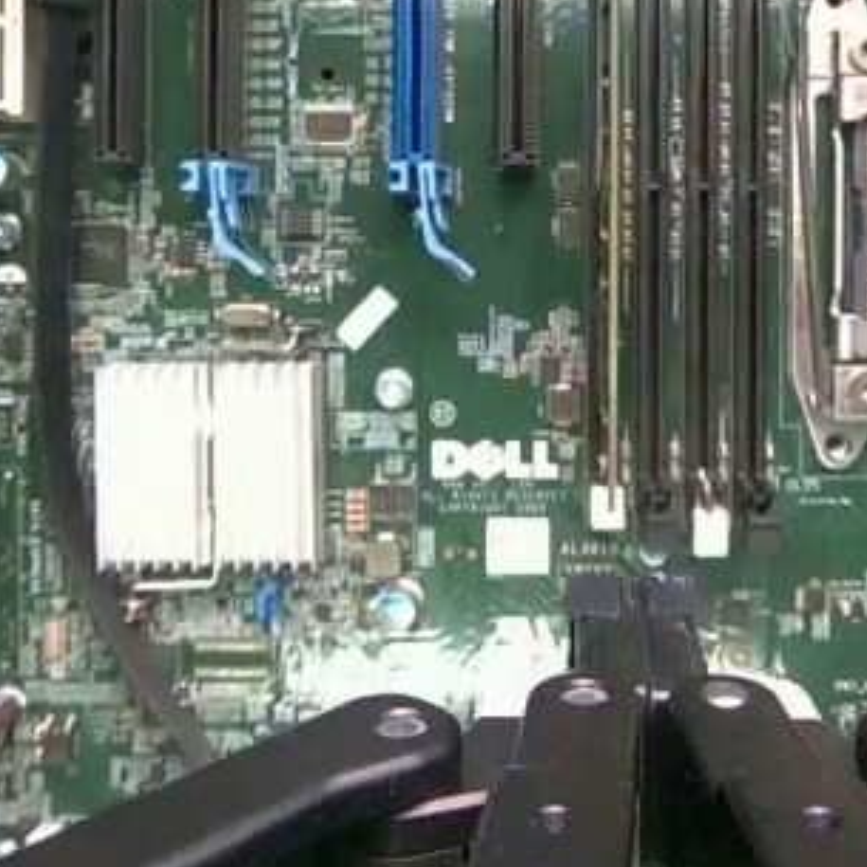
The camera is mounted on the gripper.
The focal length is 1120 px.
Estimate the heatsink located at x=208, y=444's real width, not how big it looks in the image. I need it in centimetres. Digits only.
4.5
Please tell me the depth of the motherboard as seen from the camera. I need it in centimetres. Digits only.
23.0
